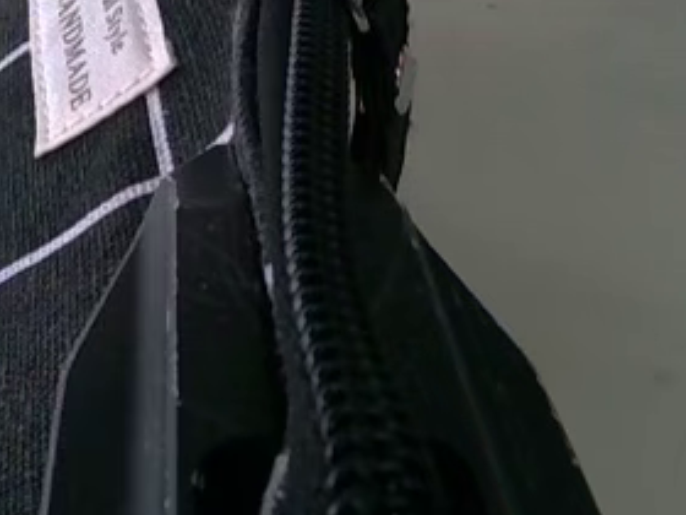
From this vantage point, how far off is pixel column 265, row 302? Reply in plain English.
7 cm or so.

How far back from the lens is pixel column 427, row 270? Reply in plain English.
7 cm or so.

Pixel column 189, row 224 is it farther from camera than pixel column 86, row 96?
No.

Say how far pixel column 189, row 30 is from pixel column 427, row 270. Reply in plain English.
Somewhere around 7 cm.

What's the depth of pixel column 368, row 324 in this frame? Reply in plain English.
Around 7 cm.

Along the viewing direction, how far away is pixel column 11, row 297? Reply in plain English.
13 cm or so.

